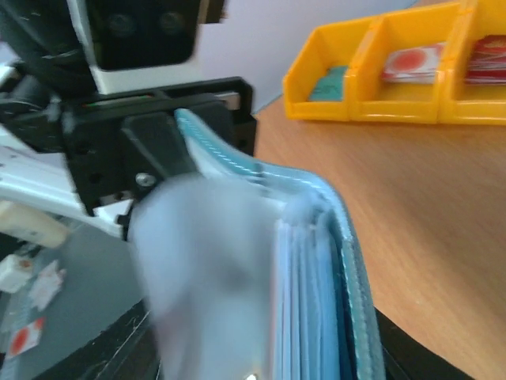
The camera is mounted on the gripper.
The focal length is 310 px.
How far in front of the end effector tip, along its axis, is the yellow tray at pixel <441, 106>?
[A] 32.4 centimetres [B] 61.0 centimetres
[A]
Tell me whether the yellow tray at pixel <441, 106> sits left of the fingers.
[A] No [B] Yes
[A]
